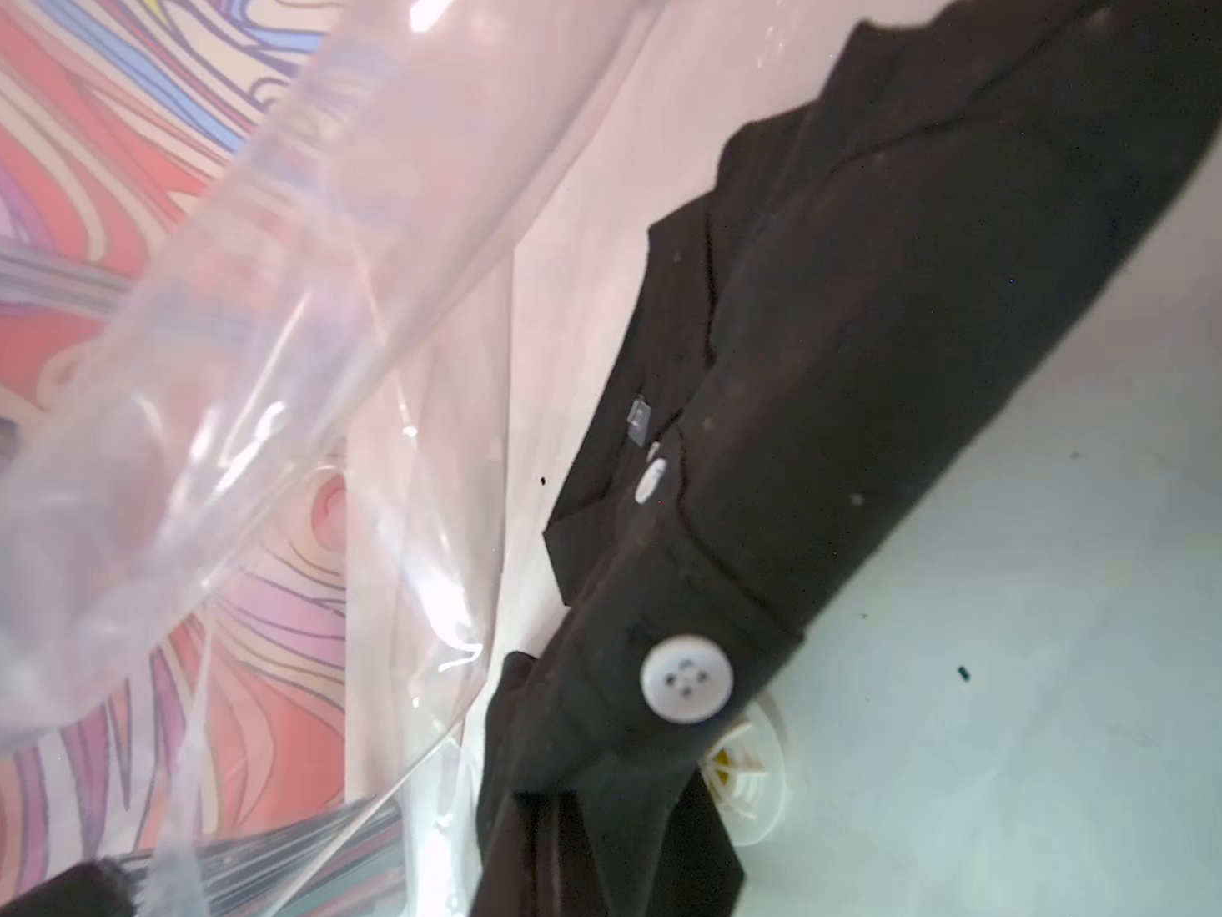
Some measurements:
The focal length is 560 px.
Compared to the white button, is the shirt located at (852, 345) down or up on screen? Up.
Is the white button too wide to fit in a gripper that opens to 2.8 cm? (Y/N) N.
